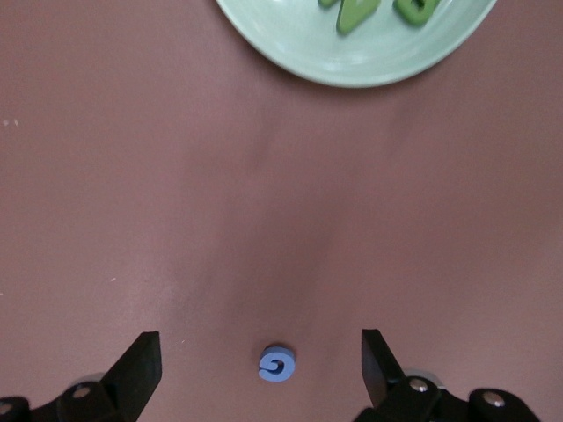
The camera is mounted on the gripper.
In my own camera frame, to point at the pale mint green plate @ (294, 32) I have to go up.
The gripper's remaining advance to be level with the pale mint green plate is 76mm.
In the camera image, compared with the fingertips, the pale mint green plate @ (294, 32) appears higher.
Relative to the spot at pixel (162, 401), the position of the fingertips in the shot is higher.
